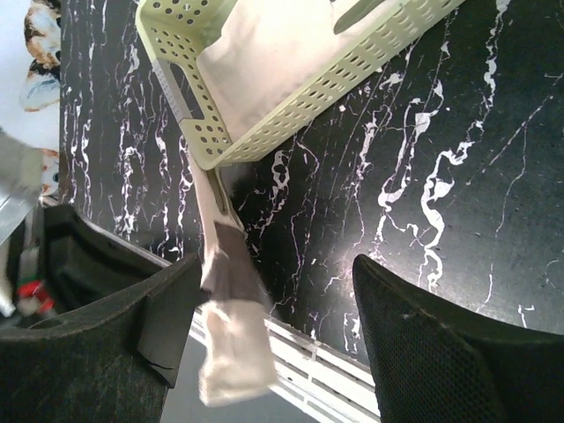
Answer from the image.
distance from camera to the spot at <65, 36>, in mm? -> 630 millimetres
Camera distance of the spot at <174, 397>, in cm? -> 55.9 centimetres
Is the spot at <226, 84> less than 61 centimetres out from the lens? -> yes
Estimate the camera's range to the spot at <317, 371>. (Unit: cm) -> 40.2 centimetres
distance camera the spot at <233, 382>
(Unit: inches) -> 13.3 inches
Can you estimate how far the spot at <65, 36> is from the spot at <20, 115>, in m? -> 0.184 metres
